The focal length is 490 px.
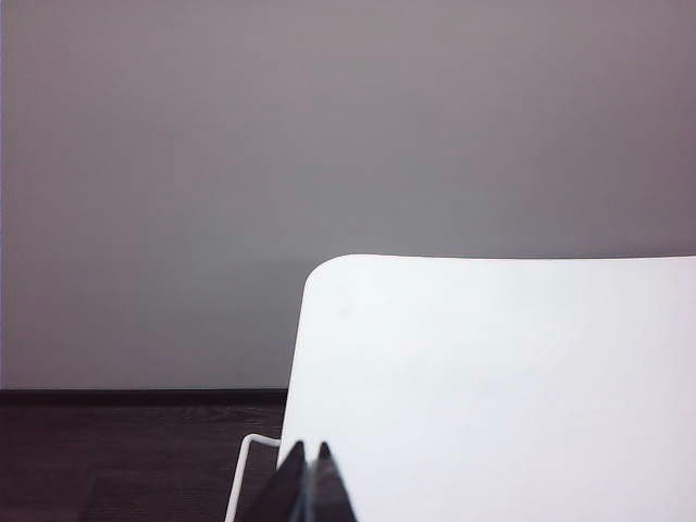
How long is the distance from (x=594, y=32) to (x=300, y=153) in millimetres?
437

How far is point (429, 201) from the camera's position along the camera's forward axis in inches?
32.15

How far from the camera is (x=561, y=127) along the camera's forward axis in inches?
28.79

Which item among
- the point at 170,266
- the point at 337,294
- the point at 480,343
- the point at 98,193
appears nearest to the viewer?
the point at 480,343

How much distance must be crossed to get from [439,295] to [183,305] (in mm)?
679

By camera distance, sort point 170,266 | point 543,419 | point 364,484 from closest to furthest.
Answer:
point 364,484, point 543,419, point 170,266

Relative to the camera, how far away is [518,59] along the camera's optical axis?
0.675 m

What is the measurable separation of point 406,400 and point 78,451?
3.368 ft

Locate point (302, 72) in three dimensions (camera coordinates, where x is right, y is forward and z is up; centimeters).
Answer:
(-7.7, 69.7, 26.8)

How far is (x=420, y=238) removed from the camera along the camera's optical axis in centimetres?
86.2

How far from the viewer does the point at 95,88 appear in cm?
71.9

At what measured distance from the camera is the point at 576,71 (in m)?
0.682

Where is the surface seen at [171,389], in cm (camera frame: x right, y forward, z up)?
(-42.8, 114.0, -29.3)

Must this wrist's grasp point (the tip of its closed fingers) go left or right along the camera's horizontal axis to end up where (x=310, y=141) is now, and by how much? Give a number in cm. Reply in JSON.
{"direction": "left", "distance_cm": 6.3}

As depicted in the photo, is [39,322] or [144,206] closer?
[144,206]

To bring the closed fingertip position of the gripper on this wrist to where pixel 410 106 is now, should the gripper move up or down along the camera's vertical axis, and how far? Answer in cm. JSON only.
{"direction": "up", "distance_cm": 26.6}

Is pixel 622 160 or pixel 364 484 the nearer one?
pixel 364 484

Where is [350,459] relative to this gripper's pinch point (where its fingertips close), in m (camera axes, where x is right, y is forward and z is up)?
(0.005, 0.220, -0.087)

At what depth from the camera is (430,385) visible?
0.357 m

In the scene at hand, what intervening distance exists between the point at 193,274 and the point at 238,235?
0.438 feet

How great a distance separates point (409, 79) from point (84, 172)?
534 millimetres

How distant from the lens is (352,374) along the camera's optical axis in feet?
1.213

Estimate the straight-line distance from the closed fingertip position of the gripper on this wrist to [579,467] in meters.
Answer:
0.266

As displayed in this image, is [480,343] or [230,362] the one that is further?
[230,362]

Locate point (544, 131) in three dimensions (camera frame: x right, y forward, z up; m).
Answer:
(0.277, 0.736, 0.195)

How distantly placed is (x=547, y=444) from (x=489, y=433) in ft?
0.116

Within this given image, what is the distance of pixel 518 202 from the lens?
811 millimetres
